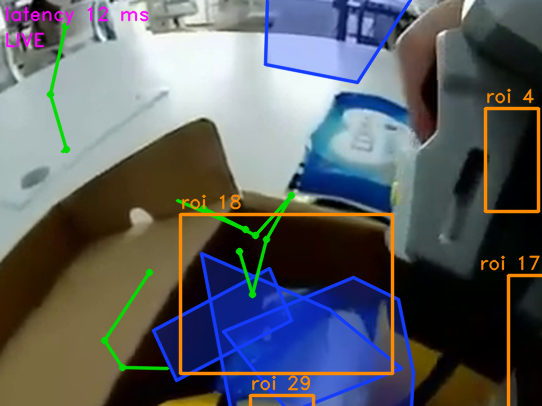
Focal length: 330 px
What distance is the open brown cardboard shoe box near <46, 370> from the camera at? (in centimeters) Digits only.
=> 10.1
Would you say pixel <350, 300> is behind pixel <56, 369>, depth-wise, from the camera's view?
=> Yes.
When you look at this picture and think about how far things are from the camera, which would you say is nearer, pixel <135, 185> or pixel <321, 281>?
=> pixel <321, 281>
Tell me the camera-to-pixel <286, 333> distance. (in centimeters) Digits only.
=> 13.2
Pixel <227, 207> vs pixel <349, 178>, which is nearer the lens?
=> pixel <227, 207>
